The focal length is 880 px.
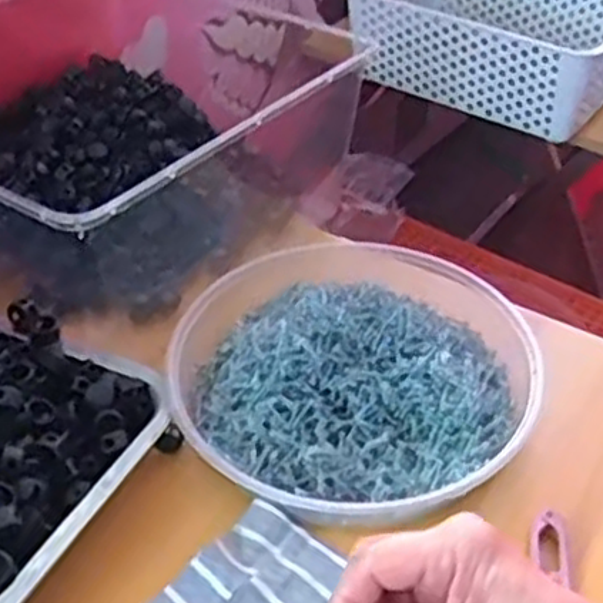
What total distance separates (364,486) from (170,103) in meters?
0.401

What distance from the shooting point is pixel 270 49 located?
1.045 m

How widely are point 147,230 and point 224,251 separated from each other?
0.058 meters

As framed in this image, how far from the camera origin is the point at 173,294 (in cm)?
63.3

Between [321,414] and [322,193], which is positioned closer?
[321,414]

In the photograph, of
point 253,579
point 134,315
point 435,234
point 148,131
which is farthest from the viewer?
point 435,234

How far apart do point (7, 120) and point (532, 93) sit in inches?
19.62

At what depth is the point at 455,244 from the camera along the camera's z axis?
1094mm

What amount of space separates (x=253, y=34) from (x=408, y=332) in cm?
56.7

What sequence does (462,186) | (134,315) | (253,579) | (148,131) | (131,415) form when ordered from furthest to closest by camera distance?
(462,186) → (148,131) → (134,315) → (131,415) → (253,579)

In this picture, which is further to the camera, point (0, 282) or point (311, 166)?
point (311, 166)

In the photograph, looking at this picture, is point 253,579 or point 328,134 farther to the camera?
point 328,134

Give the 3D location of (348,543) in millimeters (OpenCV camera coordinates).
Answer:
(27, 134, 497)

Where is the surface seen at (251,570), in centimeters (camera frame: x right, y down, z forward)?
(-2.5, 13.9, 46.9)

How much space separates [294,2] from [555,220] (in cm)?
84.8

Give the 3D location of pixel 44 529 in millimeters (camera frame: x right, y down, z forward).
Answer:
(-126, 112, 458)

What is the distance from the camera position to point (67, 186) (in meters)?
0.670

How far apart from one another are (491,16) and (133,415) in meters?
0.743

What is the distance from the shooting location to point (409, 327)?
0.553 meters

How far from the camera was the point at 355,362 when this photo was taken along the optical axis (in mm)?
535

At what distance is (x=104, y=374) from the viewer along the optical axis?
537mm

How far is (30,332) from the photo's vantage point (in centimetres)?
56.3

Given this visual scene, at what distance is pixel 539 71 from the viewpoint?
853 millimetres
